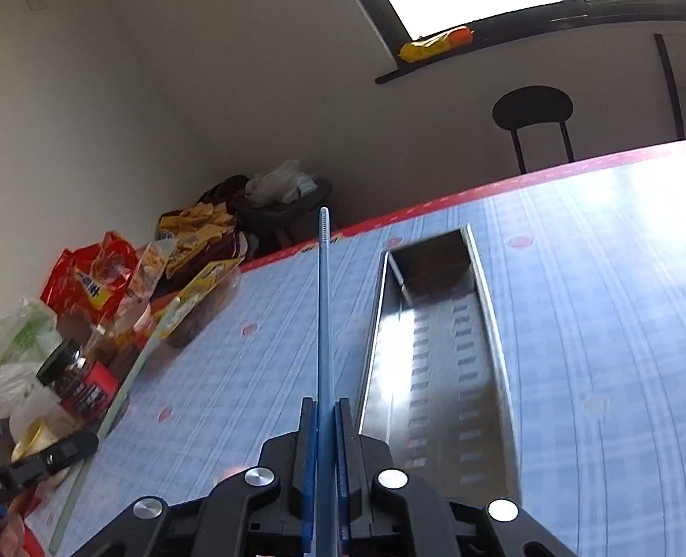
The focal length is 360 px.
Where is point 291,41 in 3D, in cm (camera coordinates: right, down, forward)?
(-16.6, -83.4, 105.8)

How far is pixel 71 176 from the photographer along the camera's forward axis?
33.31 inches

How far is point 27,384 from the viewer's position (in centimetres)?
49.6

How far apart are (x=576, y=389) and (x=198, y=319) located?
52.5 centimetres

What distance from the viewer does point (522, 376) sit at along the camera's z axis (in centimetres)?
22.2

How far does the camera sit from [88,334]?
0.69 metres

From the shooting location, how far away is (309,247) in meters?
0.62

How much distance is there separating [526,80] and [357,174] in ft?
2.28

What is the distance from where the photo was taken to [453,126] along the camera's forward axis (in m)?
1.09

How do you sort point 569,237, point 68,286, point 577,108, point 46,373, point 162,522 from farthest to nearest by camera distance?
point 577,108, point 68,286, point 46,373, point 569,237, point 162,522

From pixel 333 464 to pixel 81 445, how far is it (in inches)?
7.45

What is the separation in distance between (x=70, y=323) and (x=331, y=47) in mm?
1146

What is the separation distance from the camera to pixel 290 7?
38.74 inches

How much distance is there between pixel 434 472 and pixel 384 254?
22.8 cm

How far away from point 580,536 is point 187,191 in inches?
55.64

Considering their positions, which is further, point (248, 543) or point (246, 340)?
point (246, 340)

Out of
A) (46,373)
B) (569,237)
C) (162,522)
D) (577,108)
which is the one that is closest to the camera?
(162,522)

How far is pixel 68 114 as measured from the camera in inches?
33.28

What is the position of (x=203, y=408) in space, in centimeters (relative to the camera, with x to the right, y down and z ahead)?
(-15.8, 14.5, 36.9)

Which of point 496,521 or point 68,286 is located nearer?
point 496,521

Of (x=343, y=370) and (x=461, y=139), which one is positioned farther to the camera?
(x=461, y=139)

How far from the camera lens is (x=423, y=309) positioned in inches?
13.20

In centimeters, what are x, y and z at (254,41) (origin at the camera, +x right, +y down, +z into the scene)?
(-30.3, -86.9, 107.8)
